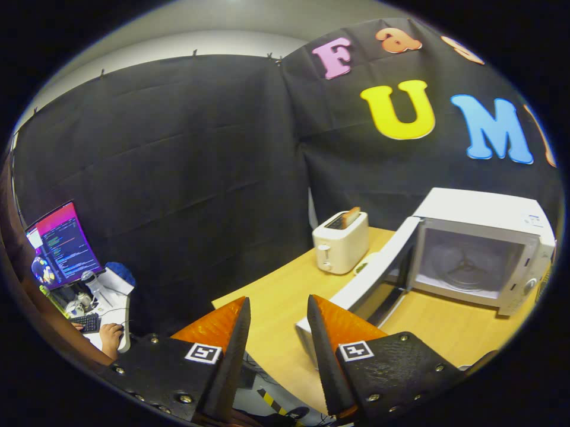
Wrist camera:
Measured from the camera, the spot at pixel (408, 137) is 60.0 centimetres away.
Comparing the spot at pixel (210, 177) and the spot at pixel (290, 220), the smaller distance from the camera belongs to the spot at pixel (210, 177).
The estimated depth of the spot at pixel (374, 355) from the camera is 5.4 centimetres.
The spot at pixel (228, 213) has a depth from the camera of 86.4 centimetres.
